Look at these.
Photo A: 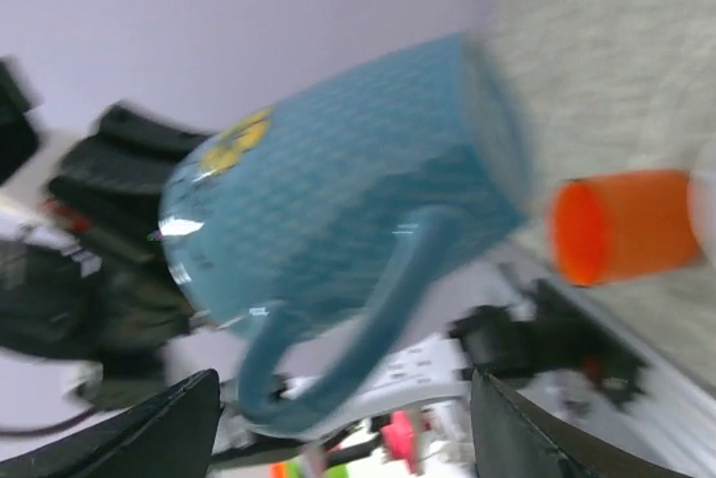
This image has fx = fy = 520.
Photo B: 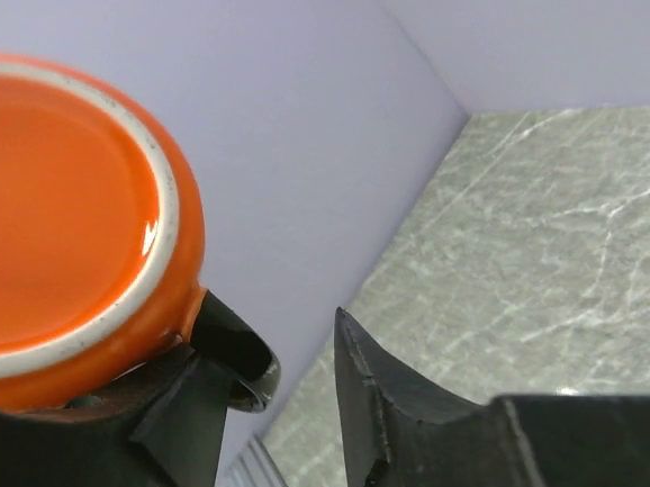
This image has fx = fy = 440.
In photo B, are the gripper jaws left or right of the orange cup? Right
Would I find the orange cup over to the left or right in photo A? Right
